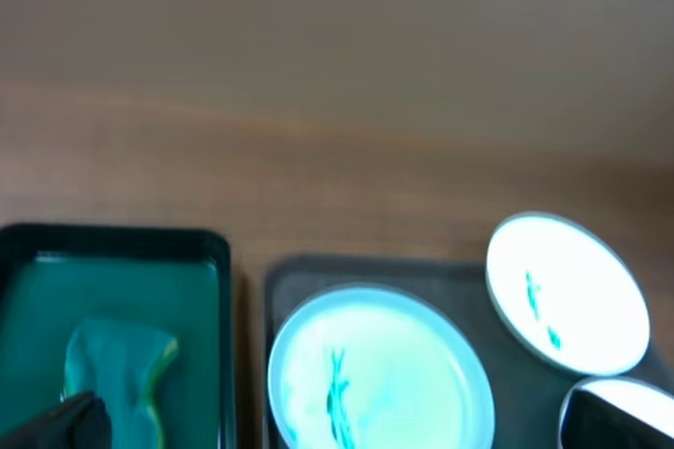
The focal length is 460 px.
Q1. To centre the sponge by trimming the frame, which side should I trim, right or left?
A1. right

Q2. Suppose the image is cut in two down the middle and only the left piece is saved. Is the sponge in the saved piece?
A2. yes

